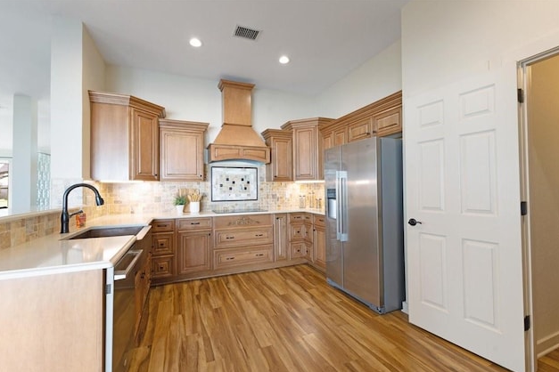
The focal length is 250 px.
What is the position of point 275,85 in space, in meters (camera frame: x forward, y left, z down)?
(4.37, 0.06, -1.79)

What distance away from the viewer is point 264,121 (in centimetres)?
446

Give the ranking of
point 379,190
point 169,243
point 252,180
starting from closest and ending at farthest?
point 379,190, point 169,243, point 252,180

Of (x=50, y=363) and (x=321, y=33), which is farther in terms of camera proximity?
(x=321, y=33)

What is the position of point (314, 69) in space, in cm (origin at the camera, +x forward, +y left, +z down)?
(381, -54, -181)

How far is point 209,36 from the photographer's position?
2.90 meters

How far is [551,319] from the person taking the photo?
6.16ft

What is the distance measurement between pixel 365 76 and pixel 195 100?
2.67m

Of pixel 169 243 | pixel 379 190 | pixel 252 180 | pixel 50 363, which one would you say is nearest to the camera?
pixel 50 363

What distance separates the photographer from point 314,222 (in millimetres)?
3782

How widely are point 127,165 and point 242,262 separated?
6.57 ft

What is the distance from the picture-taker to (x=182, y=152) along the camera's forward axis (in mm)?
3597

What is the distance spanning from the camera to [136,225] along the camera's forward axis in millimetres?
2594

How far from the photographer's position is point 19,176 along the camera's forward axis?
451 cm

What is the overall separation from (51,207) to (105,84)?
2013mm

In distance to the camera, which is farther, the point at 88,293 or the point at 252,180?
the point at 252,180

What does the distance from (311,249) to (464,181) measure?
2.38 m

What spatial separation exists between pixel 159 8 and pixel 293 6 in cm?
135

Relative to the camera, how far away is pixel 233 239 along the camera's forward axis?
3589 mm

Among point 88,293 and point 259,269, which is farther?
point 259,269

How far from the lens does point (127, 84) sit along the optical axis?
11.9 ft

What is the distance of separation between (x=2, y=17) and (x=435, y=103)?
4.42 m

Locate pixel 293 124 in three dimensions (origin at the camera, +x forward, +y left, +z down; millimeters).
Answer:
(4096, -237, -1036)
